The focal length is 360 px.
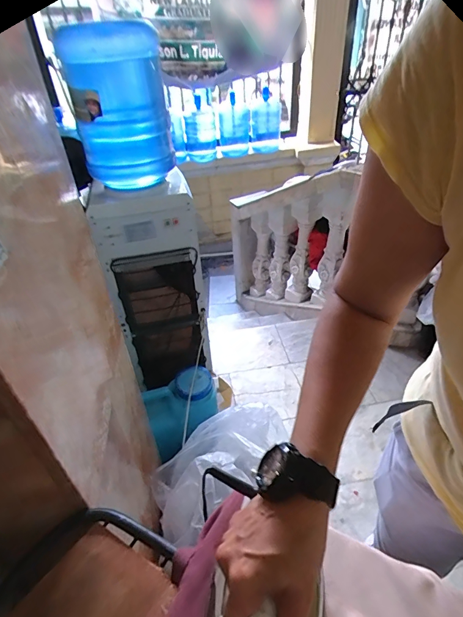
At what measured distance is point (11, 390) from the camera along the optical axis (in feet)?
1.096

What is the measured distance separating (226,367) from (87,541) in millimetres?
1289

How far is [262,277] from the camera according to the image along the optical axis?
2496 millimetres

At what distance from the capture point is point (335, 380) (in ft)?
1.167

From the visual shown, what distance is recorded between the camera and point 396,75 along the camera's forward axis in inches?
8.69

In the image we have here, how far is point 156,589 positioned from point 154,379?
1083 millimetres

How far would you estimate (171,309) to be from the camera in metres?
1.284

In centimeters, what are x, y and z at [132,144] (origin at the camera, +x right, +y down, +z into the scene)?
(-25.9, -42.8, 94.7)

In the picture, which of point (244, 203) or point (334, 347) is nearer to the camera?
point (334, 347)

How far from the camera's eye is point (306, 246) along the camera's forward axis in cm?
203.4

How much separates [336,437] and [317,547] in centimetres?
8.9

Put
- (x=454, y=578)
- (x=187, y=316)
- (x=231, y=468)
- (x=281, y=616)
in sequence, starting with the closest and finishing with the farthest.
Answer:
(x=281, y=616)
(x=454, y=578)
(x=231, y=468)
(x=187, y=316)

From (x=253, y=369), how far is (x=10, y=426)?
140.6 cm

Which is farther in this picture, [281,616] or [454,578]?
[454,578]

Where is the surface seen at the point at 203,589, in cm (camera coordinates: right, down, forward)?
(-2.9, 29.8, 38.4)

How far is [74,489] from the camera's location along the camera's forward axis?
0.447 meters

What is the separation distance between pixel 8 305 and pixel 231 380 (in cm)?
137.0

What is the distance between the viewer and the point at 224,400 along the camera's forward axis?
143.5 centimetres

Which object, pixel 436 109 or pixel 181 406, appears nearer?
pixel 436 109

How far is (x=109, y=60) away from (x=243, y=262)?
1675mm

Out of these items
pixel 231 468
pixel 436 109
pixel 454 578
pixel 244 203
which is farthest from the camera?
pixel 244 203

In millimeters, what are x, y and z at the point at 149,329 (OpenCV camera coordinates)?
(-294, 76, 1307)

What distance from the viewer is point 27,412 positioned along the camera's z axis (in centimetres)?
35.7
